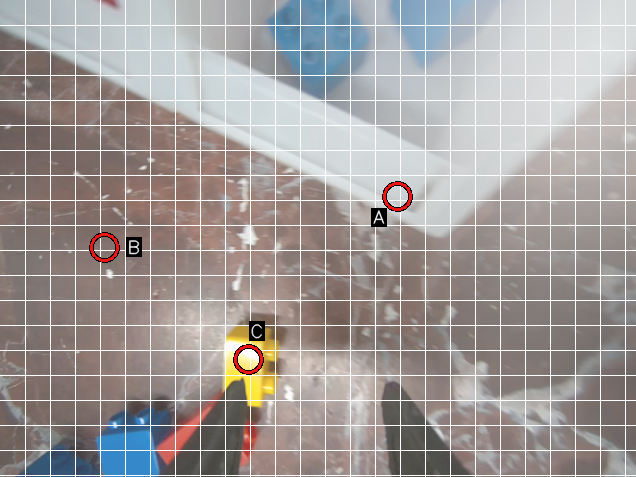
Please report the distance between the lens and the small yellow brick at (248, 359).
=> 12.8 centimeters
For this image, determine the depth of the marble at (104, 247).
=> 14.7 centimeters
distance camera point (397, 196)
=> 9.9 centimeters
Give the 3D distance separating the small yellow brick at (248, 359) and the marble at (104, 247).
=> 10.1 centimeters
